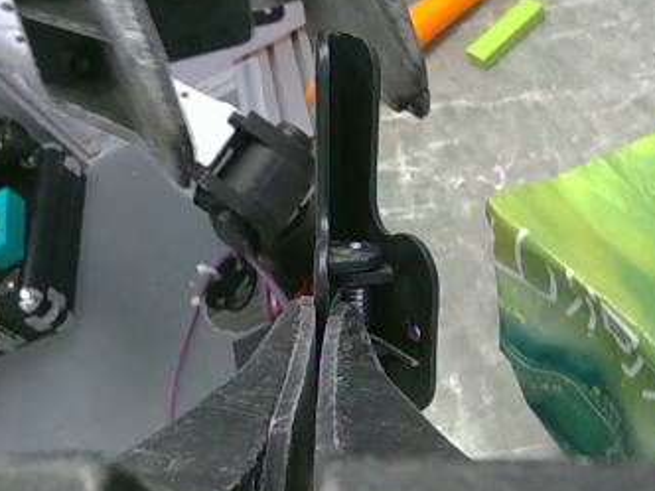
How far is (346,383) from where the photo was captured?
101 mm

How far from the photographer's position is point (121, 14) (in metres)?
0.151

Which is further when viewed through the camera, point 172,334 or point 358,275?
point 172,334

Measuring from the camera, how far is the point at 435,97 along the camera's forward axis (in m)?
0.693

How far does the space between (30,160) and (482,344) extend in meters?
0.515

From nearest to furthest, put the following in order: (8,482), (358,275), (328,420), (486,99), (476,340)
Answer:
(8,482) → (328,420) → (358,275) → (476,340) → (486,99)

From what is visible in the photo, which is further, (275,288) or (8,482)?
(275,288)

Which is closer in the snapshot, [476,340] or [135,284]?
[476,340]

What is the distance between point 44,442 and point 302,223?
1.011 feet

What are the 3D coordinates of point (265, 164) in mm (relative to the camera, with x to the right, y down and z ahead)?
(-43, -56, 536)

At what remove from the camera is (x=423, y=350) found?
15.9cm

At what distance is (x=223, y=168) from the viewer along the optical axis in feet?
1.755

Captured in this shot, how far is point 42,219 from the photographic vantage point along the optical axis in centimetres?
75.5

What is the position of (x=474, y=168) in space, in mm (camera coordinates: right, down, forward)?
(120, -63, 630)

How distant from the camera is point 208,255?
2.322ft

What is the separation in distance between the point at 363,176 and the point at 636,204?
23.3 centimetres

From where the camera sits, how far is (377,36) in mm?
167

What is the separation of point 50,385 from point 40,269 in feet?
0.349

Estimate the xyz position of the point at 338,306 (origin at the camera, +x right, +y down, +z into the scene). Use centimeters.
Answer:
(0.2, 1.1, 13.9)

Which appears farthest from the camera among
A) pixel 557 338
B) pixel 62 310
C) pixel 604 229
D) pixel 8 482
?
pixel 62 310

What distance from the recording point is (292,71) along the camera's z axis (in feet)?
2.641

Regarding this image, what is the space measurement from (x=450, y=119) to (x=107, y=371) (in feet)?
1.221

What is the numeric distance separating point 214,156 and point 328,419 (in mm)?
459
